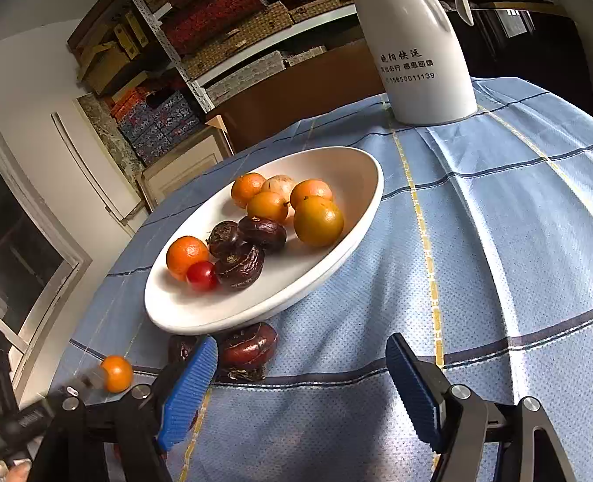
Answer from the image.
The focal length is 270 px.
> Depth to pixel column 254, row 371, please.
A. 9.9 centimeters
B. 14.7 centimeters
B. 14.7 centimeters
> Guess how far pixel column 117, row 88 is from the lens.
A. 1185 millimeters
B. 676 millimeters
A. 1185 millimeters
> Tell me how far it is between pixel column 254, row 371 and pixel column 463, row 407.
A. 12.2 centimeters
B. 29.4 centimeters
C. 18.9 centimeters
A. 12.2 centimeters
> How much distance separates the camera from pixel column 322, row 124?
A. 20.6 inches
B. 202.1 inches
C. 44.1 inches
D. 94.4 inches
A. 20.6 inches
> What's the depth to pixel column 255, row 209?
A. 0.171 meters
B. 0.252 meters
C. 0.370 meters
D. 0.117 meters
B. 0.252 meters
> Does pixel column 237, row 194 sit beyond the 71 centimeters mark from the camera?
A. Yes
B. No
B. No
